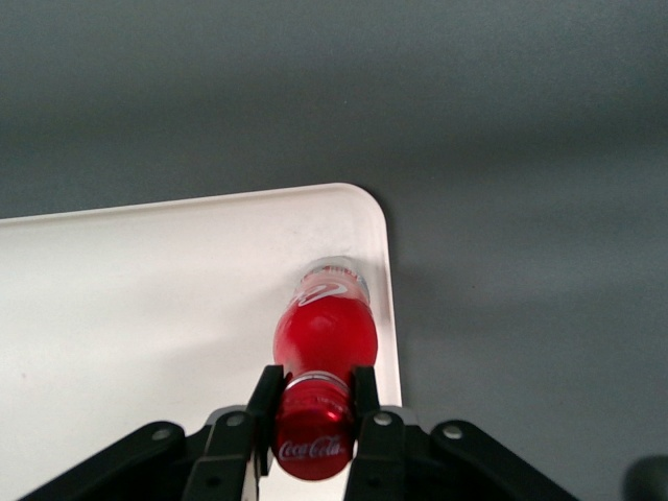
How far into the scene is the cream tray @ 157,303, counting from the camera?
Around 0.313m
How far into the scene is the coke bottle @ 325,333, counting from the camera?
Around 0.174m
How far into the scene is the surface at 365,296, counting from the camera?
Around 0.238m
